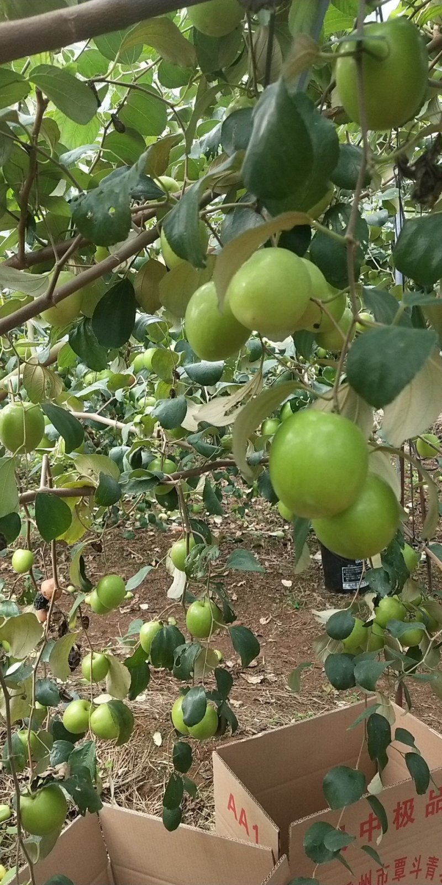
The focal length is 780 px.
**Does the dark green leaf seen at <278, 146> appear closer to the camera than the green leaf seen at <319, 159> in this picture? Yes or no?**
yes

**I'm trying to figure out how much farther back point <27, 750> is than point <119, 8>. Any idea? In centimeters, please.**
77.5

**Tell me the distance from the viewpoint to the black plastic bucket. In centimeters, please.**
339.5

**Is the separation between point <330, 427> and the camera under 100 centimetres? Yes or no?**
yes

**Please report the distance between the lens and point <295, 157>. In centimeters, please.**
51.7

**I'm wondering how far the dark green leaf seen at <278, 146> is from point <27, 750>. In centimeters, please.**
112.0

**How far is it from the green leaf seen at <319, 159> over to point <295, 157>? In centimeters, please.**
9.2

